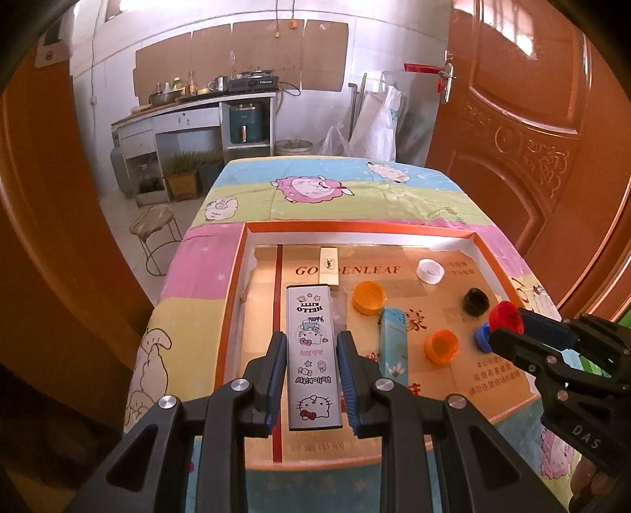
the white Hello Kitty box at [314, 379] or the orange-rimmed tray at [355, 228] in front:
white Hello Kitty box
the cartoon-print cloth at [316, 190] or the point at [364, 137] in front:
cartoon-print cloth at [316, 190]
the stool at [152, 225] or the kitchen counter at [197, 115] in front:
stool
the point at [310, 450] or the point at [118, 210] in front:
point at [310, 450]
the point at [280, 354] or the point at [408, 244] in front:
point at [280, 354]
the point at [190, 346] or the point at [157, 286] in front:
point at [190, 346]
